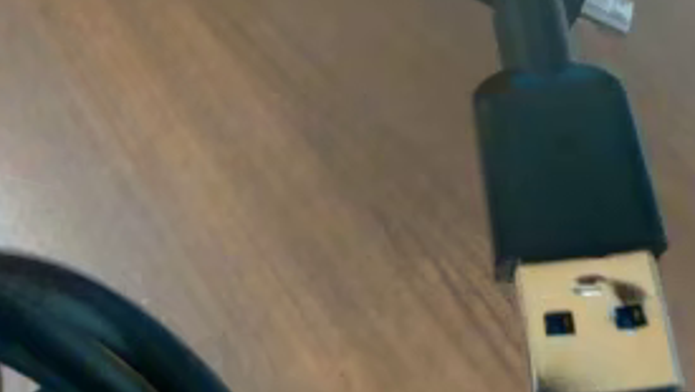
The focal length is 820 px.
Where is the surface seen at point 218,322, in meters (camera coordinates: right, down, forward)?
(-0.068, 0.066, 0.443)

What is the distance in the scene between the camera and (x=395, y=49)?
0.54 m

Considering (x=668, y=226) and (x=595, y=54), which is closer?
(x=668, y=226)

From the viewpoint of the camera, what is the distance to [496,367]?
0.42 meters

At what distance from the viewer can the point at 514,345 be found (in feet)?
1.38

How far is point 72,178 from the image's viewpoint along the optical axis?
1.647 feet

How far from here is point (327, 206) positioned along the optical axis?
47.6 cm

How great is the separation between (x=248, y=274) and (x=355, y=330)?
0.07m

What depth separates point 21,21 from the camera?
1.904 feet

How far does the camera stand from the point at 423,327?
0.43 metres

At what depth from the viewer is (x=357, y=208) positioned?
47.3 cm

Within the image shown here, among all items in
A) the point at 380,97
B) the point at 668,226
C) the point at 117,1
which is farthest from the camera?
the point at 117,1

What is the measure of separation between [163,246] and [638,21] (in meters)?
0.34

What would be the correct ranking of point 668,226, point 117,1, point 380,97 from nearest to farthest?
1. point 668,226
2. point 380,97
3. point 117,1

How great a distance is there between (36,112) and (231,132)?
0.13m

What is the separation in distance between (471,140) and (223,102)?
159 mm

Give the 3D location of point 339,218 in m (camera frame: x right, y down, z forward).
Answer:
(-0.004, 0.012, 0.471)

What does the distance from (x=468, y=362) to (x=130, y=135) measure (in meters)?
0.25

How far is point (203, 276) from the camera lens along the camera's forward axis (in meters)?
0.46

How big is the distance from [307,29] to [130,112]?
5.09 inches

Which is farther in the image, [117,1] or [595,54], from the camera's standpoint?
[117,1]

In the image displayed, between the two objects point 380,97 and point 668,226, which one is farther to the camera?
point 380,97

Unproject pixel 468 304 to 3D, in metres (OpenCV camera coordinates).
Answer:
(0.064, 0.057, 0.436)
